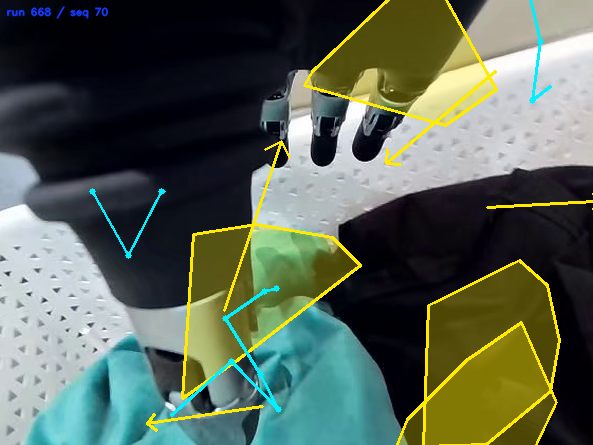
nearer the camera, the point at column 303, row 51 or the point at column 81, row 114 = The point at column 81, row 114.
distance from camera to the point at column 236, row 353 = 0.060 metres.
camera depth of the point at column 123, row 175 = 0.041 metres.
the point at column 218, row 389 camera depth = 0.059 metres.
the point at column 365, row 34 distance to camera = 0.064 metres.
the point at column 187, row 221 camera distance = 0.047 metres.
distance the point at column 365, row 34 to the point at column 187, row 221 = 0.049 metres.
